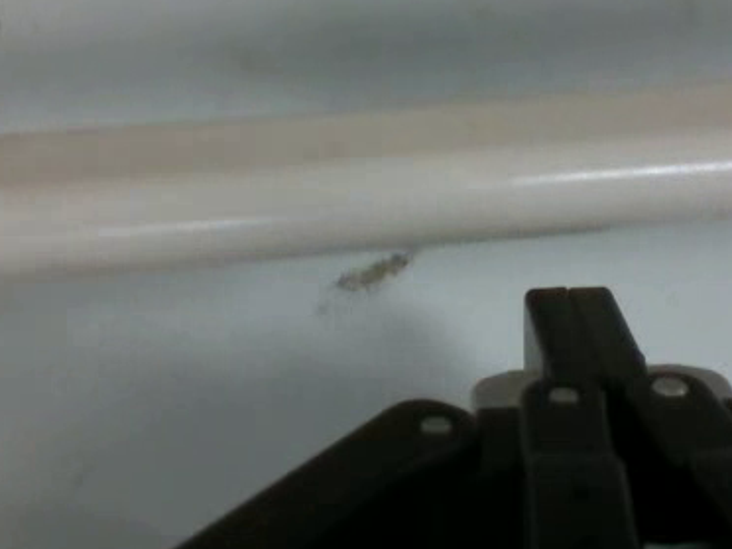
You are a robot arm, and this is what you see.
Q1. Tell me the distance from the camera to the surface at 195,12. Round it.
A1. 29cm

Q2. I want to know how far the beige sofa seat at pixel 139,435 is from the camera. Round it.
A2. not in this picture

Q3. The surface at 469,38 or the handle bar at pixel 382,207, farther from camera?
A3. the surface at 469,38

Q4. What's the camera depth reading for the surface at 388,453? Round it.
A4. 14cm

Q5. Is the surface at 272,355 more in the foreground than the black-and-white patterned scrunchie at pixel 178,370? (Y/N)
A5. no black-and-white patterned scrunchie visible

